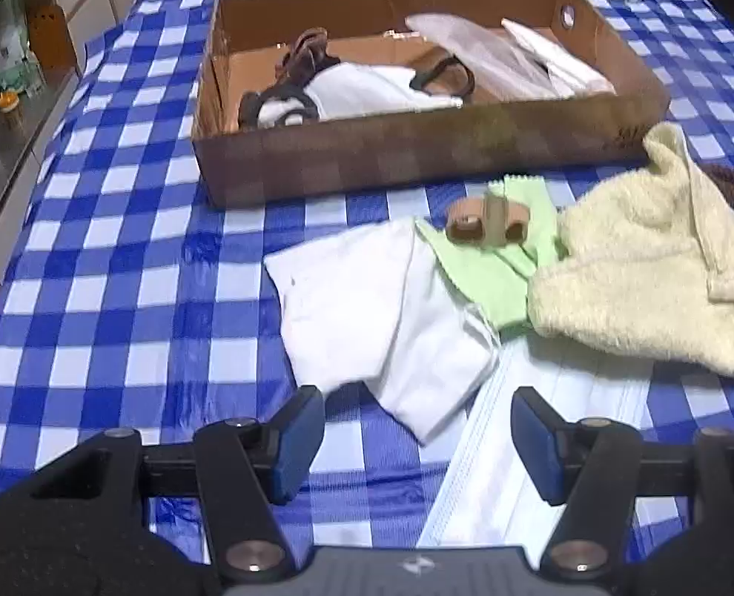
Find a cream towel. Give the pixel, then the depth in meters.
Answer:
(656, 275), 0.300 meters

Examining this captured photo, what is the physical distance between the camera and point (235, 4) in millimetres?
443

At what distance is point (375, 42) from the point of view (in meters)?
0.486

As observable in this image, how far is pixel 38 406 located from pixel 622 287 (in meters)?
0.349

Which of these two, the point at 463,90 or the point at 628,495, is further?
the point at 463,90

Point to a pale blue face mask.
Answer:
(493, 475)

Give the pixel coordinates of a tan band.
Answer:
[489,223]

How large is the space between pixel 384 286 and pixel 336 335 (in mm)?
42

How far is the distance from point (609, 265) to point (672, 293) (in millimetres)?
49

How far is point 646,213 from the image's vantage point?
1.036ft

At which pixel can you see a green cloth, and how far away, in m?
(493,267), 0.334 m

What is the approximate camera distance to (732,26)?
0.539 metres

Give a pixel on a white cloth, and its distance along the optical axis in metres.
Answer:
(382, 312), 0.299 metres

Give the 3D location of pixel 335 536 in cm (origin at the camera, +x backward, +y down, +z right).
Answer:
(-25.2, 11.6, -1.7)

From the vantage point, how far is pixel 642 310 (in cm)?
27.7

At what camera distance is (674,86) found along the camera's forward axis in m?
0.455

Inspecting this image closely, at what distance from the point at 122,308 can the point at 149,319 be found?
23mm

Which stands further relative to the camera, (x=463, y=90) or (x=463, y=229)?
(x=463, y=90)

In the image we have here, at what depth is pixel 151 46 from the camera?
511 mm

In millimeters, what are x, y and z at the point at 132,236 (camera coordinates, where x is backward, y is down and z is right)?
(-365, -41, -167)

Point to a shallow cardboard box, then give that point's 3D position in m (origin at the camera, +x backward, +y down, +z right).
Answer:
(419,156), at (-0.357, -0.093, 0.034)

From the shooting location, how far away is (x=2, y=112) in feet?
2.930

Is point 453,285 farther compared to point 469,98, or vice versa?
point 469,98
